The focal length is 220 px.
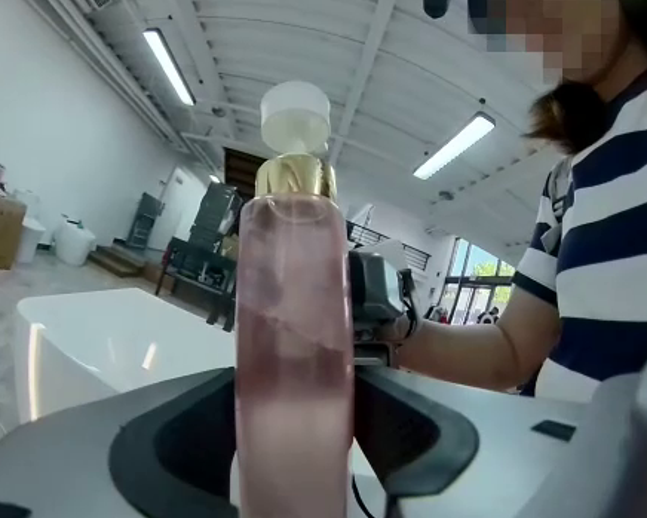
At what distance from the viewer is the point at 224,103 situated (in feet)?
7.685

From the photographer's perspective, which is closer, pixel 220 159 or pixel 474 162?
pixel 474 162

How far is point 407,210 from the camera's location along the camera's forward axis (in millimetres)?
3679

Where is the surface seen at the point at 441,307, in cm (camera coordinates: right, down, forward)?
(380.8, 156.0, 679.1)

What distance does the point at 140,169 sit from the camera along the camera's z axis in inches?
120.70

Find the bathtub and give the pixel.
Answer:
[107, 324]

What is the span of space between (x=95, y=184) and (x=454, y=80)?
4.575 metres

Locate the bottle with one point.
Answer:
(291, 398)

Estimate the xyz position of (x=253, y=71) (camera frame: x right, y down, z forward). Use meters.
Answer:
(-0.741, -2.134, 2.004)

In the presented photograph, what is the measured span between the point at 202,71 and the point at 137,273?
3001 millimetres

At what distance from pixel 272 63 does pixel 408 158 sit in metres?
2.022

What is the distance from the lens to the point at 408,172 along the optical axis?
3093mm

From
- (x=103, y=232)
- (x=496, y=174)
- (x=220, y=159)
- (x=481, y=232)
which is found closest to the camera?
(x=496, y=174)

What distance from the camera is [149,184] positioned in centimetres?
345.3

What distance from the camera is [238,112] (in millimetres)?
2810

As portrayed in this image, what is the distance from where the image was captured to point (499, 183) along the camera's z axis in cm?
228.1

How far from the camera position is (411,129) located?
228.2cm

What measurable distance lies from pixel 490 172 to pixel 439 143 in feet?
2.484

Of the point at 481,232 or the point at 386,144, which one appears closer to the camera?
the point at 386,144
